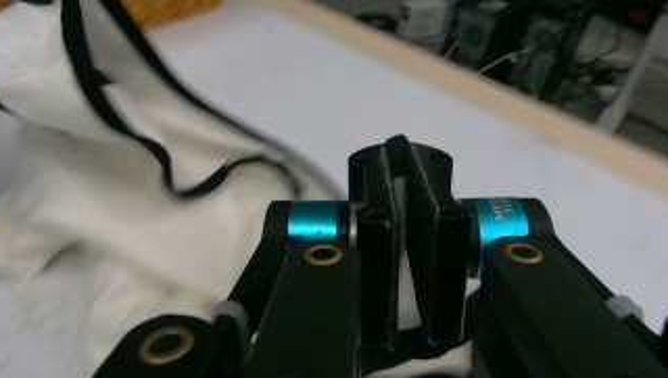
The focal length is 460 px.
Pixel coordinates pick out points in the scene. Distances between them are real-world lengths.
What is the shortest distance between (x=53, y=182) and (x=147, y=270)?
0.228 feet

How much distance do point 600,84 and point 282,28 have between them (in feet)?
5.628

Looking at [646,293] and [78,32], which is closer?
[78,32]

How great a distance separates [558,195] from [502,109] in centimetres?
13.9

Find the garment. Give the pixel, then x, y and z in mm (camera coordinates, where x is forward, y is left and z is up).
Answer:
(67, 174), at (248, 143, 8)

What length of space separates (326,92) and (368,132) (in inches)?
2.70

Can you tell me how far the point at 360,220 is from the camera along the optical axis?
86mm

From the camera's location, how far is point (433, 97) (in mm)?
423

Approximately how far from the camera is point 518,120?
43.0 centimetres

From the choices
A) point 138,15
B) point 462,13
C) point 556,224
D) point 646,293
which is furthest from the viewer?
point 462,13

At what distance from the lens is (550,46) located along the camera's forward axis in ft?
4.966

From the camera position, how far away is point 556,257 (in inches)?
2.81

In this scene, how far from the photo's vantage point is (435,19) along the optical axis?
198.8 cm

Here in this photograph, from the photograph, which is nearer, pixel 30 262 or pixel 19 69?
pixel 19 69

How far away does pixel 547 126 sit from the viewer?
428 millimetres

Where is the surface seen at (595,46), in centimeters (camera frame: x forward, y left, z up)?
(188.9, -112.8, 61.2)

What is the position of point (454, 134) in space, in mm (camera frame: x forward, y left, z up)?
(381, -102, 46)

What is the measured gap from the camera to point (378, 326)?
0.088 metres
